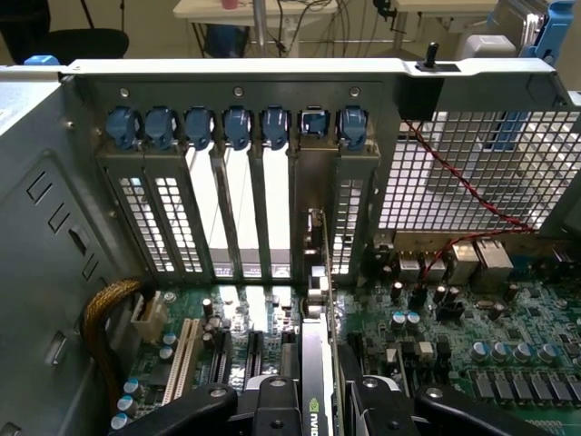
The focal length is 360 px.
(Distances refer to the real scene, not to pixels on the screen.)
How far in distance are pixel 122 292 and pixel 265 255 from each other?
93 mm

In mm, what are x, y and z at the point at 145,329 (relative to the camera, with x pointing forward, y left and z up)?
(218, 88, -65)

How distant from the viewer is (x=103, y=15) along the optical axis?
2.518 m

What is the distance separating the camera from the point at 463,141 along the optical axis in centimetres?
19.5

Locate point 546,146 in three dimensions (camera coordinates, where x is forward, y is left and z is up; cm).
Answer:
(20.0, -14.5, 4.3)

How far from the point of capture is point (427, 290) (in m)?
0.236

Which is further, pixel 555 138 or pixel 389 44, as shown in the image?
pixel 389 44

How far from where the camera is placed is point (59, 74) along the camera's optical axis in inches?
6.41

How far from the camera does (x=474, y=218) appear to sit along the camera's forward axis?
0.787 feet

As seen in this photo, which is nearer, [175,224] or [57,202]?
[57,202]

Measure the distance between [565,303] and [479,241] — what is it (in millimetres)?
72

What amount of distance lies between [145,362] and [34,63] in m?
0.180

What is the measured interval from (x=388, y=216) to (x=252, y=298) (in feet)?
0.359

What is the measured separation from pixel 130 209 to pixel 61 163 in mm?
52

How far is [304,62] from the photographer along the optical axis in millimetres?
166

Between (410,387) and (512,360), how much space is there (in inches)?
2.78

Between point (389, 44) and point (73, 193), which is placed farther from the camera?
point (389, 44)

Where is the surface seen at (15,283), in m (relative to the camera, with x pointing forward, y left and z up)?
(0.139, 0.108, -0.024)

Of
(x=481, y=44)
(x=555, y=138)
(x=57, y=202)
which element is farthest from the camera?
(x=481, y=44)

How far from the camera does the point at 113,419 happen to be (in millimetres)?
190

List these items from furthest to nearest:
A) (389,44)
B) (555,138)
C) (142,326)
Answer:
(389,44), (142,326), (555,138)

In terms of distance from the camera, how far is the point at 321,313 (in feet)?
0.539

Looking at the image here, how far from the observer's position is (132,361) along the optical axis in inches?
8.63
